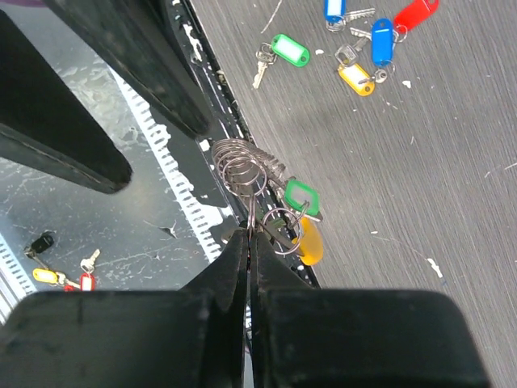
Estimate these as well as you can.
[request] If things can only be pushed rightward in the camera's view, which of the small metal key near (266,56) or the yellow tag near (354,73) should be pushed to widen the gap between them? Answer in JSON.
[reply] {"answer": "the yellow tag"}
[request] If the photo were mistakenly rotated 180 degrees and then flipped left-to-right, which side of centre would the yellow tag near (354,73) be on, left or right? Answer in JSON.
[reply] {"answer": "right"}
